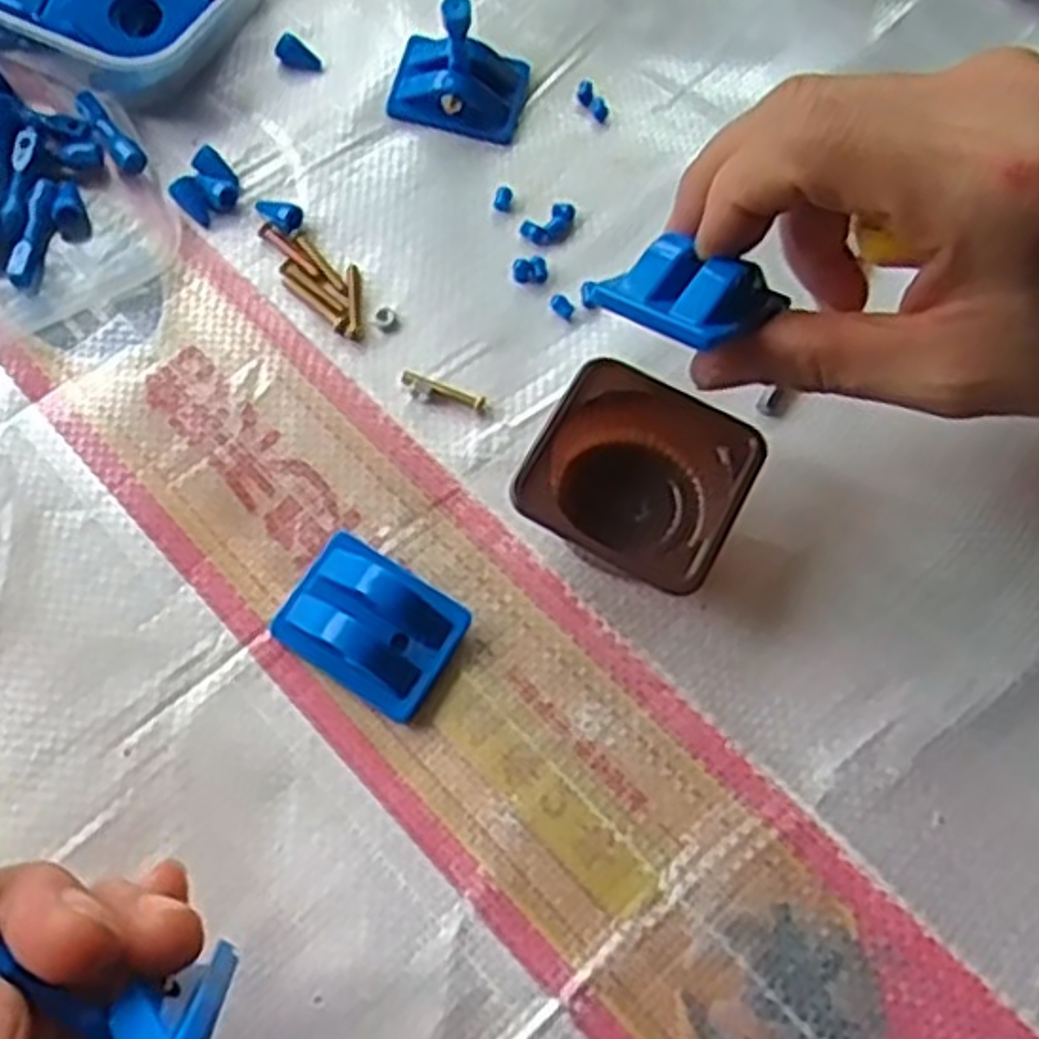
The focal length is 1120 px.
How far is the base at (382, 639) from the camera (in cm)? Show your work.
Edge pixels: (301, 578), (444, 672)
Physical size: about 4.5 cm
Size in pixels = sqrt((444 - 301)^2 + (672 - 578)^2) = 171 px
Depth = focal length * physical size / size in pixels = 1120 * 4.5 / 171 = 29.5 cm
